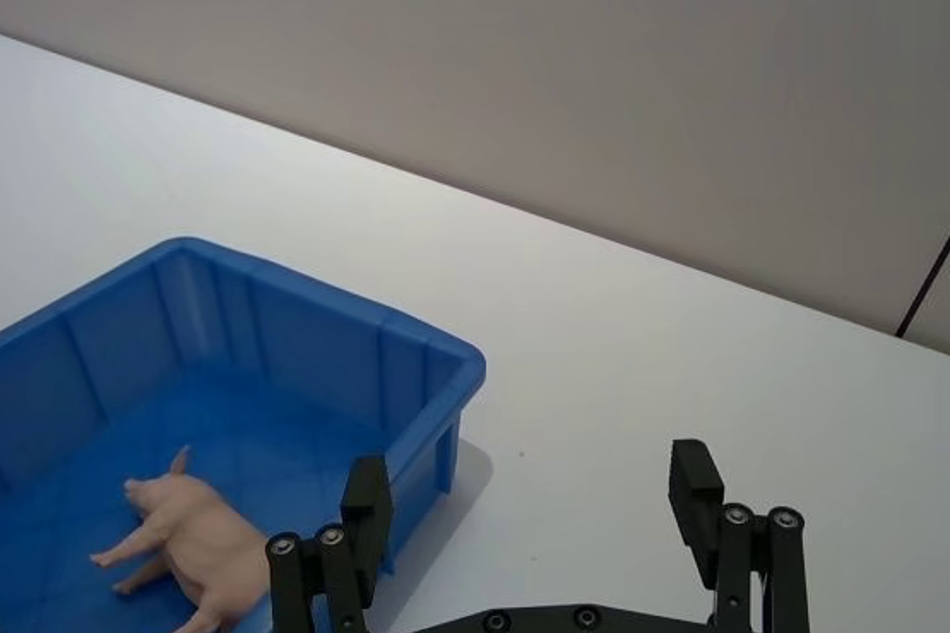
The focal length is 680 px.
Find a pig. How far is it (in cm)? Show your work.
Location: (190, 531)
Edges: (120, 593), (237, 513)
Apparent size = sqrt((237 - 120)^2 + (593 - 513)^2) = 142 px
Actual size: about 5.3 cm
Depth = focal length * actual size / apparent size = 680 * 5.3 / 142 = 25.4 cm
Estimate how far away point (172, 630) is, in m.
0.245
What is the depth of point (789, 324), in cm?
44.9
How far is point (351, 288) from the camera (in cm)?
42.6
